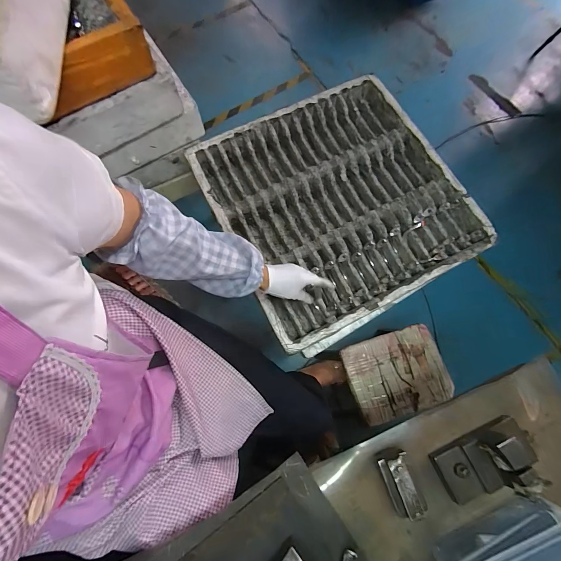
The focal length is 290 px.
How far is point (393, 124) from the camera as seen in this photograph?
0.76m

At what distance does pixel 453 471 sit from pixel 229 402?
354 mm

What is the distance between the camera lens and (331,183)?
28.23 inches

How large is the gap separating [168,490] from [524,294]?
1.56 m

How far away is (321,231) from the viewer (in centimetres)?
70.2

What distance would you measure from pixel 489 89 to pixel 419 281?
5.846ft

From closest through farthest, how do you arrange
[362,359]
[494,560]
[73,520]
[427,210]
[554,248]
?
1. [494,560]
2. [73,520]
3. [427,210]
4. [362,359]
5. [554,248]

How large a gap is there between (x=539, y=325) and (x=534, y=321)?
0.03m

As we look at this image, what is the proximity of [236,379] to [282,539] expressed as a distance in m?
0.23

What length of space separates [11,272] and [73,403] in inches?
4.92

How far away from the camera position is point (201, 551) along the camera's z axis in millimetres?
384

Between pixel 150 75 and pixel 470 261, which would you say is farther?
pixel 470 261

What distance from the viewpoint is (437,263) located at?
0.65 m

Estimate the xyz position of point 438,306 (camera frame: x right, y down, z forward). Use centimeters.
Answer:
(72.4, 12.2, 133.9)

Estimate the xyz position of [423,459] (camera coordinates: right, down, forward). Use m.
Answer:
(0.205, 0.258, 0.419)

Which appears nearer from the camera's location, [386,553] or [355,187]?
[386,553]

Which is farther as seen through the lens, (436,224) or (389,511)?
(436,224)

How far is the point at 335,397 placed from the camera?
1.14 m

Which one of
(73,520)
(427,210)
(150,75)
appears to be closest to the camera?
(73,520)

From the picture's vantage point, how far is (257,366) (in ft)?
1.99

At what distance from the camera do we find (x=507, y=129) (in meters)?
1.61

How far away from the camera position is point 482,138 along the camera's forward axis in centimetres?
162.1

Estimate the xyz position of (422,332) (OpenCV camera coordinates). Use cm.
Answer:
(42.4, 15.6, 86.9)
